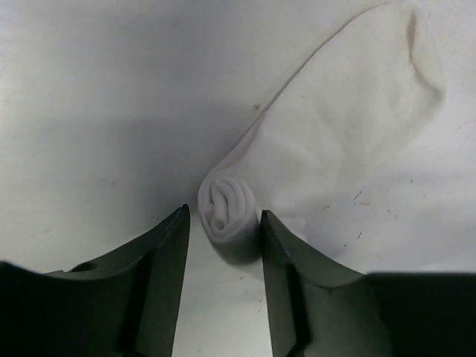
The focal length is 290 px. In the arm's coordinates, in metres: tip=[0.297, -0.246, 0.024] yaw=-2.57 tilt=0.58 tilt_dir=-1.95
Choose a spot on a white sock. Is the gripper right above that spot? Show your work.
White sock: at (369, 89)
Going straight down, the gripper lands at: (225, 214)
Gap right in the picture ≈ 0.098 m
Gap up in the picture ≈ 0.050 m
Picture right, in the arm's axes = (cos(yaw), sin(yaw)) = (cos(-2.57), sin(-2.57)) = (-0.841, -0.541)
Picture up, in the arm's axes = (-sin(yaw), cos(yaw)) = (0.541, -0.841)
Move = gap right × picture right + gap up × picture up = 0.098 × (-0.841, -0.541) + 0.050 × (0.541, -0.841) = (-0.055, -0.095) m
Target = tip + move = (0.297, -0.246) + (-0.055, -0.095) = (0.242, -0.341) m
Distance to move = √((-0.055)² + (-0.095)²) = 0.110 m
Lined up (within 0.02 m)? 0.110 ≥ 0.02, so no
